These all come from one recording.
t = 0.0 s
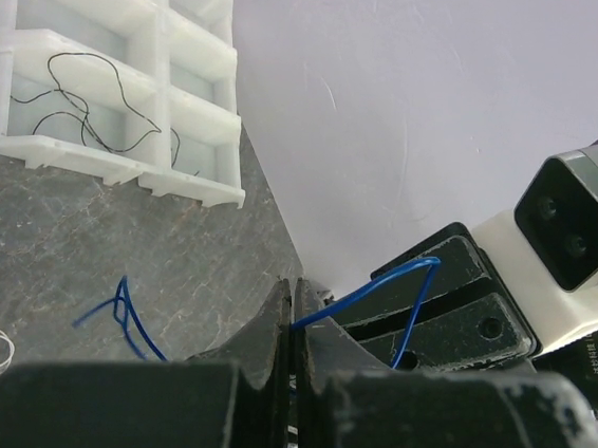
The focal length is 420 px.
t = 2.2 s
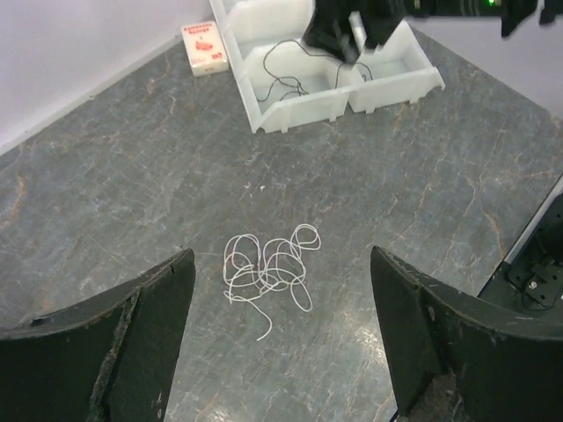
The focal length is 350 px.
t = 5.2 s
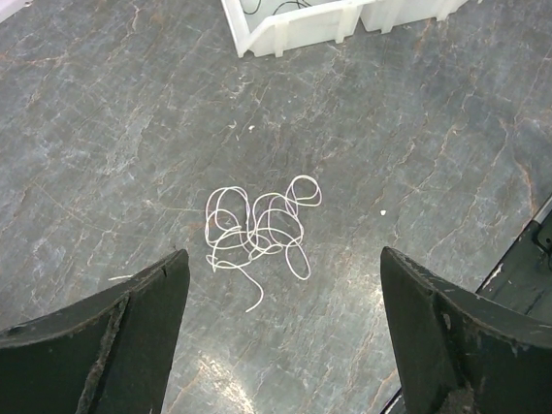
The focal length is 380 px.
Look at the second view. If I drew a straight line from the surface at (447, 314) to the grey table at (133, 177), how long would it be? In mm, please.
563

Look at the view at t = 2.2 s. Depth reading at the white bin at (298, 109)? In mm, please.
555

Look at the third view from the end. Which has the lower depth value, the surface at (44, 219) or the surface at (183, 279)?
surface at (44, 219)

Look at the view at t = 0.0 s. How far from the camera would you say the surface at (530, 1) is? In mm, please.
548

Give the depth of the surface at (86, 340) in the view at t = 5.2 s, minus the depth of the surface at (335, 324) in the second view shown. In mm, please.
-405

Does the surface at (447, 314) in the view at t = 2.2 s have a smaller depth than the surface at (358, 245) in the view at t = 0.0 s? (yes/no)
Yes.

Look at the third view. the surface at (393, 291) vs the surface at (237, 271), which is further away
surface at (237, 271)

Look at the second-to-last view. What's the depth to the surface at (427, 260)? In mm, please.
521

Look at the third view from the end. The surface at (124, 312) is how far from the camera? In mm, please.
519

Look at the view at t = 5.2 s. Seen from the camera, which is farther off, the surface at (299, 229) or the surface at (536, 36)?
surface at (536, 36)

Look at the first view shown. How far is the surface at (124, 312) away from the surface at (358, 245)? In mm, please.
453

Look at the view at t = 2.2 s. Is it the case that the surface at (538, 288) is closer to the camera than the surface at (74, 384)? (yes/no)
No.

